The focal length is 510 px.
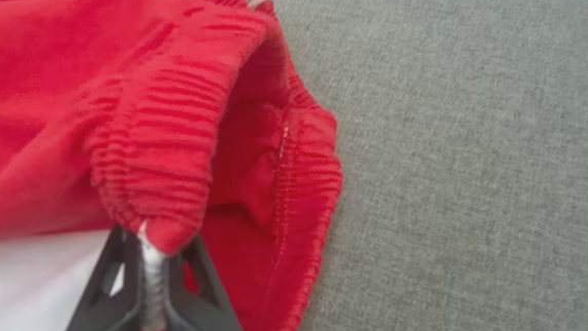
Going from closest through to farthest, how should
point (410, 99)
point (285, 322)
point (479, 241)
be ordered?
1. point (285, 322)
2. point (479, 241)
3. point (410, 99)

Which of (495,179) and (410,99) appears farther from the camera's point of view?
(410,99)

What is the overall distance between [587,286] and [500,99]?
0.229 feet

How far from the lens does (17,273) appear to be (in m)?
0.125

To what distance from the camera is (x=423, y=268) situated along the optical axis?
0.487 ft

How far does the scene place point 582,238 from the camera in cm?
15.6

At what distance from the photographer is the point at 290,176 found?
15.3 cm

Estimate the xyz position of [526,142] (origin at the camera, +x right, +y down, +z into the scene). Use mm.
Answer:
(71, -7, 178)

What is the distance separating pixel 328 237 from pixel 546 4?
14.7 cm

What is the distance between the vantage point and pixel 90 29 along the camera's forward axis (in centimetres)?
13.3

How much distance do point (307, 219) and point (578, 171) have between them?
3.25 inches

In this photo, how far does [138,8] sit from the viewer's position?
0.131 metres

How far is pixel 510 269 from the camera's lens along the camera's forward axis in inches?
5.87

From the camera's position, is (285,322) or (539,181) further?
(539,181)

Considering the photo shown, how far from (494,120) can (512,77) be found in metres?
0.024

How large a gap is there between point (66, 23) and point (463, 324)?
132mm

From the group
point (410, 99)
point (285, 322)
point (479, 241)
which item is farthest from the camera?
point (410, 99)

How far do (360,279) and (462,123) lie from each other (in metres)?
0.069

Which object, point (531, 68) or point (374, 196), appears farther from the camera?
point (531, 68)

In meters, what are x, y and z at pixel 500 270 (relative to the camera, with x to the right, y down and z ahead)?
(0.053, 0.028, 0.149)

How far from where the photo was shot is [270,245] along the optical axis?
14.7 cm

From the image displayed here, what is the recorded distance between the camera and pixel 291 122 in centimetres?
15.8

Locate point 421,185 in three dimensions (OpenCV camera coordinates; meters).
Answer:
(0.037, 0.006, 0.166)
